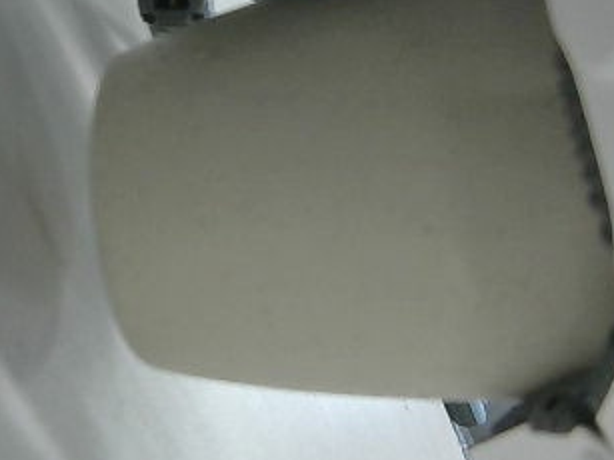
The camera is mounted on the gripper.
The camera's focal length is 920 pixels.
Measured from the camera, the point at 319,359 is 120 mm away.
In the comparison between the point at 297,103 and the point at 225,451, the closer to the camera is the point at 297,103.
Of the two, the point at 533,361 and the point at 5,203, the one nearest the camera is the point at 533,361.
In camera coordinates, the point at 471,325 has a depth of 108 mm.
The estimated depth of the point at 585,21 from the camera is 81 mm.
